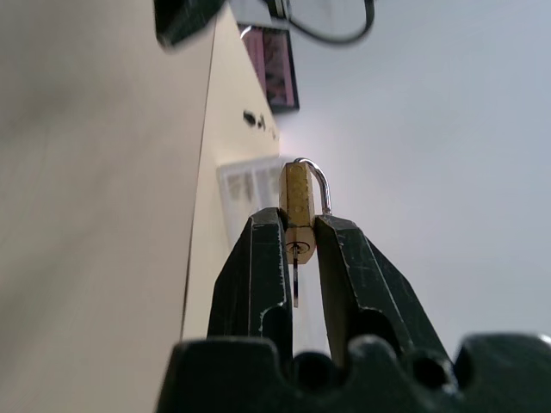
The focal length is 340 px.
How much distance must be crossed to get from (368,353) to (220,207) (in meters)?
0.39

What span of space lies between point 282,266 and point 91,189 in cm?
19.9

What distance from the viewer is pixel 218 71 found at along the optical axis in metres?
0.50

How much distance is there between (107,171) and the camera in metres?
0.24

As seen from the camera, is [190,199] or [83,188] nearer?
[83,188]

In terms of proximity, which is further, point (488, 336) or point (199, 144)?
point (199, 144)

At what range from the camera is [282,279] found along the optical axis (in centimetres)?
6.5

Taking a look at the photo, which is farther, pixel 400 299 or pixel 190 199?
pixel 190 199

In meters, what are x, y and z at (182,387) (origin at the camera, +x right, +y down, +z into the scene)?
(-0.013, 0.026, 0.048)

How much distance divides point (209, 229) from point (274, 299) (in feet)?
1.17

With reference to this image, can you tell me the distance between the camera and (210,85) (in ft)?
1.55

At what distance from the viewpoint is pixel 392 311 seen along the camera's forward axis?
0.06m

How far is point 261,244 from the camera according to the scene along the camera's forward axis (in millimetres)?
75

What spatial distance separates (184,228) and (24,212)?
0.18 m

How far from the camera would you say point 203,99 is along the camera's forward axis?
451 millimetres

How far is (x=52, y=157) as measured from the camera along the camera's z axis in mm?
197

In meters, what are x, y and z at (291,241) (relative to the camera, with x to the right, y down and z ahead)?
(0.006, 0.010, 0.100)

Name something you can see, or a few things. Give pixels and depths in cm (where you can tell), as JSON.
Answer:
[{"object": "brass padlock", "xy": [299, 200], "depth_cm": 10.3}, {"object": "key", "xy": [294, 285]}]
